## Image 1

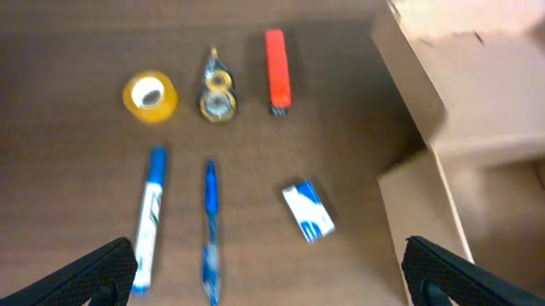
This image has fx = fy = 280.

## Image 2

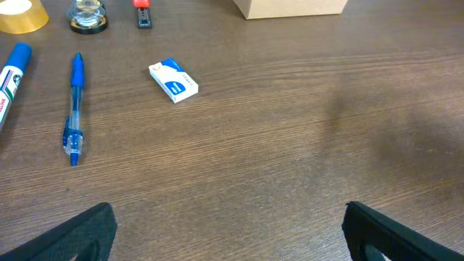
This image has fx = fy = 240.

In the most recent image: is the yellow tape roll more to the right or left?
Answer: Left
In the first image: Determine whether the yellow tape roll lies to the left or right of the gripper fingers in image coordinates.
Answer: Left
